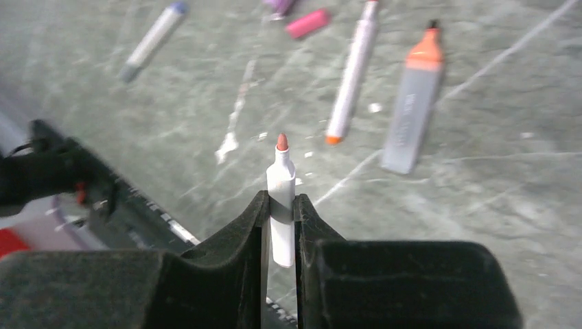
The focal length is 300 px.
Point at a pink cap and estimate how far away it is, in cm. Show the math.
Pixel: (311, 22)
Opposite edges: (288, 33), (327, 14)
Size in the image = √((327 − 288)² + (33 − 14)²) = 43 px
Real size ≈ 3.3 cm
Distance from the camera = focal length × real size / size in the image = 300 × 3.3 / 43 = 23.0 cm
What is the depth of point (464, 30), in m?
0.19
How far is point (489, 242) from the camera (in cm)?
20.9
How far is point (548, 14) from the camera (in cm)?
17.1
